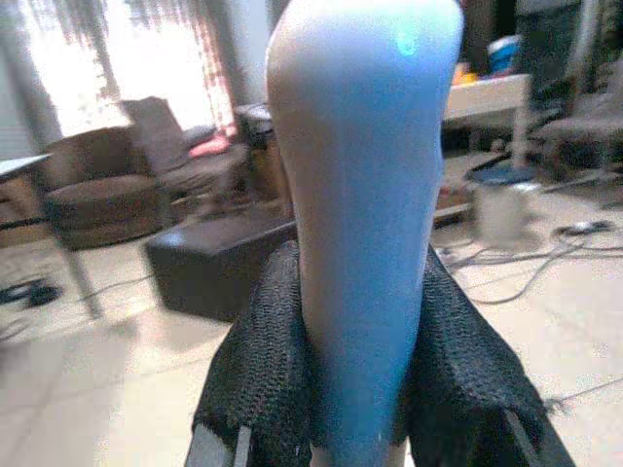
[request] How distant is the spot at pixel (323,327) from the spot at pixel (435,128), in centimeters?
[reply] Approx. 3.6 centimeters.
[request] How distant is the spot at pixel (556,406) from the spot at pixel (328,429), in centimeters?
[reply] Approx. 105.5 centimeters.
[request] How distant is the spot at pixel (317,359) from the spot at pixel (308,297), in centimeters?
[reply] Approx. 1.0 centimeters.
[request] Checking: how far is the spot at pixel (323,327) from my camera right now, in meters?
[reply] Approx. 0.064 meters.
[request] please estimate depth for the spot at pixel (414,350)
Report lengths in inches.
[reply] Approx. 2.5 inches.
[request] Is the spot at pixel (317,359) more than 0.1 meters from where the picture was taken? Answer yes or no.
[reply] No.
